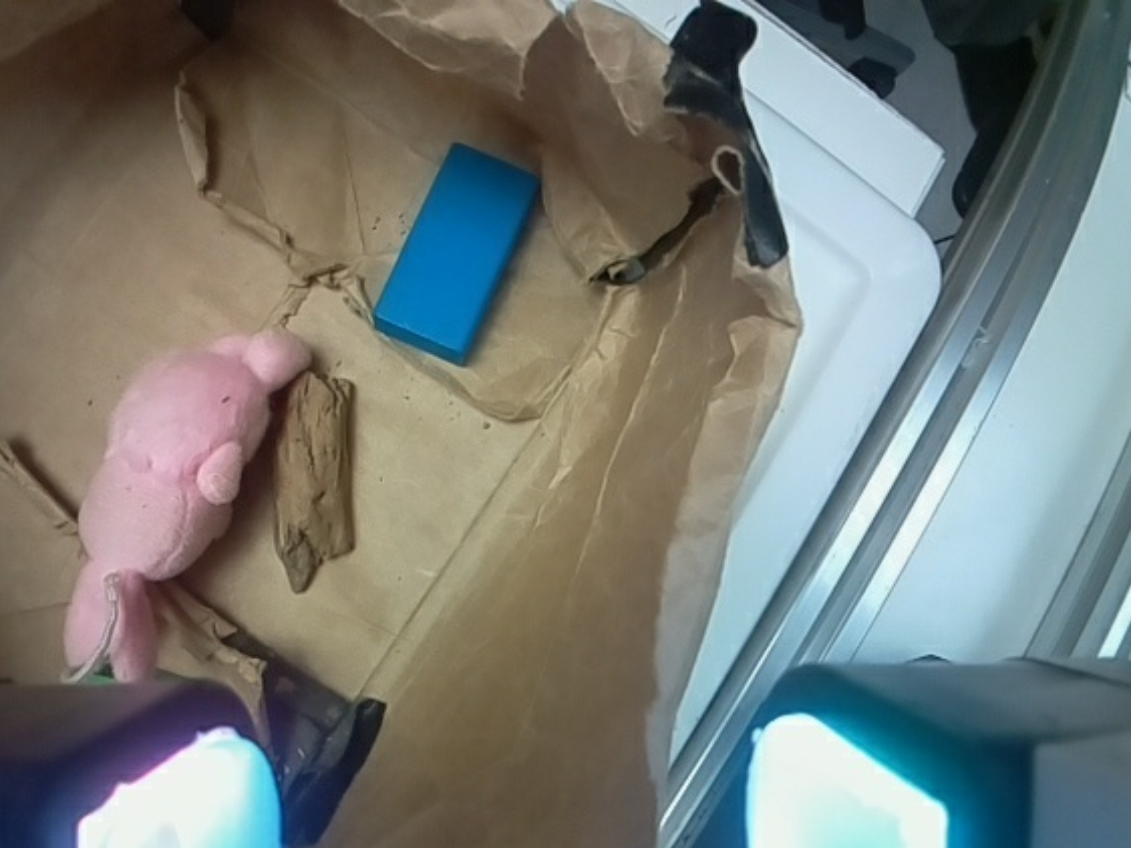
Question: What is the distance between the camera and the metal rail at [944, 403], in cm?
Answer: 22.0 cm.

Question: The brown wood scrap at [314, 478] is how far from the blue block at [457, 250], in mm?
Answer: 80 mm.

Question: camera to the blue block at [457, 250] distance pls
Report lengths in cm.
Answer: 19.7 cm.

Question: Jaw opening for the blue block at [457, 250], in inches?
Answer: 1.2 in.

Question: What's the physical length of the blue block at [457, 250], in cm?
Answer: 6.3 cm.

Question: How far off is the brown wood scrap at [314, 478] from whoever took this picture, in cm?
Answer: 19.5 cm.

